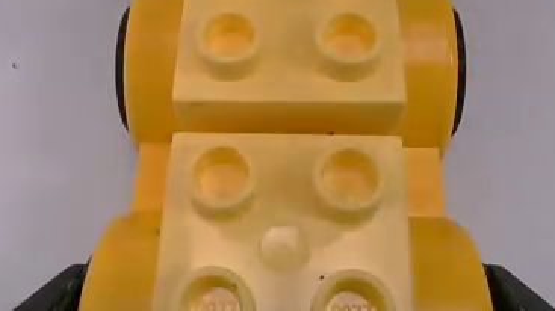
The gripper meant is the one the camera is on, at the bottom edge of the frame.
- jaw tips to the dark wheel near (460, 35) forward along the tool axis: 3cm.
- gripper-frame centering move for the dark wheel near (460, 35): Right 3cm and up 3cm.
